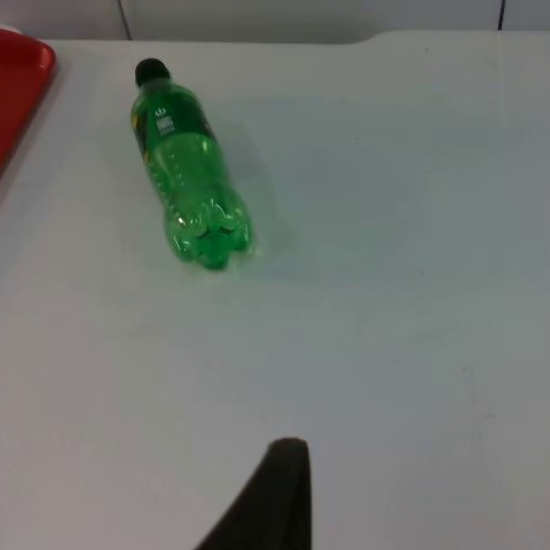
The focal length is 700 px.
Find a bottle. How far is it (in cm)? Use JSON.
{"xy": [207, 220], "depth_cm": 50.0}
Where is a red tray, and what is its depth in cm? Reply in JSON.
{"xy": [14, 63], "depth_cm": 70.5}
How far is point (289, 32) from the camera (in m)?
0.761
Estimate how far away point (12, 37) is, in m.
0.698
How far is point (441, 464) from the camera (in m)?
0.423
